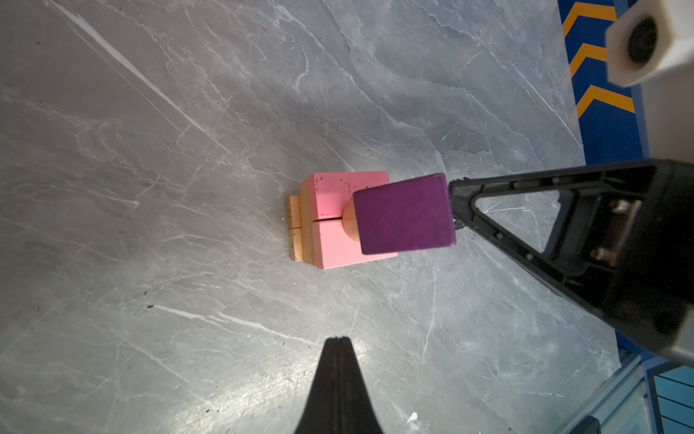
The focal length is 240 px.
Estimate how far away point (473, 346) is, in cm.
28.8
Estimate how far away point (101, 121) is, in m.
0.162
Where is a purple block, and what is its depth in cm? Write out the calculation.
Position in the image: (403, 211)
Endpoints: (357, 224), (451, 208)
Span in pixels = sqrt((451 - 357)**2 + (224 - 208)**2) = 95 px
True span ~ 4.2 cm
Depth = focal length * true span / span in pixels = 240 * 4.2 / 95 = 10.6 cm
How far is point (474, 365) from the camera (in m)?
0.286
